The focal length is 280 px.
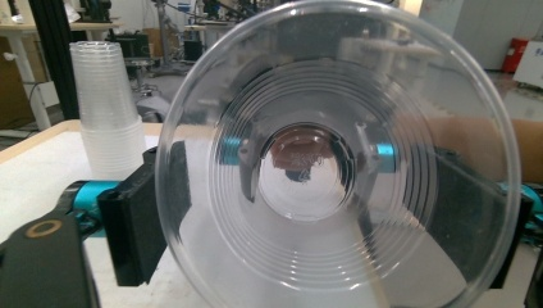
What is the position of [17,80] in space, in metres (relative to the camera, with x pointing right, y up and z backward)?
(-1.903, 0.553, -2.066)

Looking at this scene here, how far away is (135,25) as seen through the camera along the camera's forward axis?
367.9 centimetres

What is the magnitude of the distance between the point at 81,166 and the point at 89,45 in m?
0.203

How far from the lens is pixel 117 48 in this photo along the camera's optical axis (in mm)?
318

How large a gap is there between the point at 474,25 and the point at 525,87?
116.3cm

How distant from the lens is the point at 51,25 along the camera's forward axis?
1.047 metres

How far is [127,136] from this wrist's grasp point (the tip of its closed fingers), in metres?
0.297

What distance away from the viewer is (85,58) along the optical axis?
29.6 cm

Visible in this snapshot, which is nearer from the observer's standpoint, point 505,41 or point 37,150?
point 37,150

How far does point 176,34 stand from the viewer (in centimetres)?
403.2

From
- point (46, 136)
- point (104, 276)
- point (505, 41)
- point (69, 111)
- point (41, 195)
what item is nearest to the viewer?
point (104, 276)

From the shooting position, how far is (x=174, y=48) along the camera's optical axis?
4.094 metres

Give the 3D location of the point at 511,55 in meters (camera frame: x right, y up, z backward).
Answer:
(3.598, 1.473, -4.139)

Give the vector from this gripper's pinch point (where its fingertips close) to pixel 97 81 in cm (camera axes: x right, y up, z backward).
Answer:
(-20.3, 8.8, -19.4)

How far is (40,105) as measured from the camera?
1.860m

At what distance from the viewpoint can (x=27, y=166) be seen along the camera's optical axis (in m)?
0.412

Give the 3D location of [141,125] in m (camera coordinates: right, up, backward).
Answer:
(-0.172, 0.038, -0.367)

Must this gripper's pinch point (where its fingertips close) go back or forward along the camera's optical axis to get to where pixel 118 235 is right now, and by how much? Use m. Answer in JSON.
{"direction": "back", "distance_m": 0.041}

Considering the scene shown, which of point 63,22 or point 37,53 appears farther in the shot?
point 37,53

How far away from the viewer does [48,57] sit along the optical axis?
109.8 centimetres

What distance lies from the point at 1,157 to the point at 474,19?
5.325m

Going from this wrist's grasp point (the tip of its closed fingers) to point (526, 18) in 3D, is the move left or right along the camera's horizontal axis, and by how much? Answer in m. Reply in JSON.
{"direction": "right", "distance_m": 3.482}

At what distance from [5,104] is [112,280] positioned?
258.8cm

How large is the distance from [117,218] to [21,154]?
1.706 ft

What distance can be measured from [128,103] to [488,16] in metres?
5.179

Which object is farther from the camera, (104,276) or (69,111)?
(69,111)

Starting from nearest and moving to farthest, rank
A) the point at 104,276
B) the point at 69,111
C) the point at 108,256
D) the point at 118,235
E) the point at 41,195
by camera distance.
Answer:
the point at 118,235
the point at 104,276
the point at 108,256
the point at 41,195
the point at 69,111
